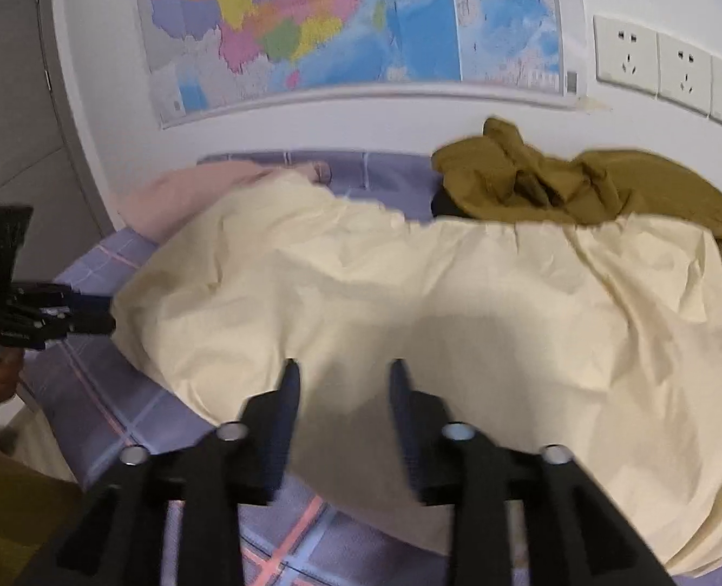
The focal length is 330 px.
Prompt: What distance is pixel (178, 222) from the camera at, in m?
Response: 0.449m

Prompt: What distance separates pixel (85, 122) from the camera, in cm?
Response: 88.4cm

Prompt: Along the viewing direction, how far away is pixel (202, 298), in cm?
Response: 23.0cm

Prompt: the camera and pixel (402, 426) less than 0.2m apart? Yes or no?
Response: yes

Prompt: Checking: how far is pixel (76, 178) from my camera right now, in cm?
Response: 94.9cm

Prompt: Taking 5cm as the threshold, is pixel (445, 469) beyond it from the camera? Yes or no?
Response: yes

